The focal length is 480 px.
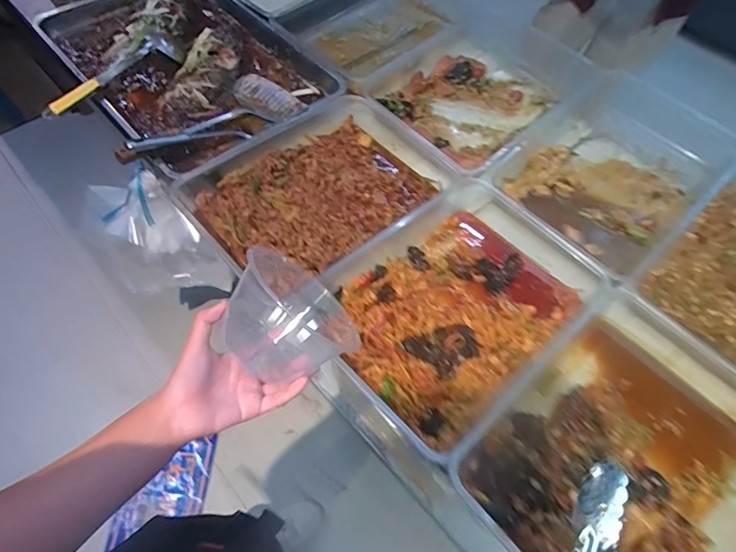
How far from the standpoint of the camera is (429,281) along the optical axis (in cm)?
78.1

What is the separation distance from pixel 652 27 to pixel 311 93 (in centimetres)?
113.6

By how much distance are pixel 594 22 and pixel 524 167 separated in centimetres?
100.3

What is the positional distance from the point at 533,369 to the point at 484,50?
34.12 inches

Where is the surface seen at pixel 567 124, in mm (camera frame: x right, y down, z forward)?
(418, -319, 1024)

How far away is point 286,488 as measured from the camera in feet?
4.494

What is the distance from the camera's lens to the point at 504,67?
1125 millimetres

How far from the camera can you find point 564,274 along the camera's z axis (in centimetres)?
81.6

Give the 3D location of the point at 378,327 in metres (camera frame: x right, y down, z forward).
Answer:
(0.015, 0.074, 0.684)

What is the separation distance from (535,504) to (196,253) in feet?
2.815

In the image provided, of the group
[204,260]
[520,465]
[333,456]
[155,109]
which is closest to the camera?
[520,465]

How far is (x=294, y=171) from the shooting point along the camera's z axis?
0.863 metres

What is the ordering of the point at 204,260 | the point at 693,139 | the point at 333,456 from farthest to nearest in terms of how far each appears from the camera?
the point at 333,456 → the point at 204,260 → the point at 693,139

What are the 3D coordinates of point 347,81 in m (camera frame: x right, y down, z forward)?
(-0.044, -0.409, 1.007)

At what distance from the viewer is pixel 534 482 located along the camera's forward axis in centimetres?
56.5

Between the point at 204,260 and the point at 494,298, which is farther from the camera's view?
the point at 204,260

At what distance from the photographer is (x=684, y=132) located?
104.5cm

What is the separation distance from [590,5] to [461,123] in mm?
786

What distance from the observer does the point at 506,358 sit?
0.717 meters

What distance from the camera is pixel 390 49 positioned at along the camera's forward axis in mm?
1133

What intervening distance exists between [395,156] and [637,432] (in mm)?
599

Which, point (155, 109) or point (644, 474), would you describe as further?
point (155, 109)
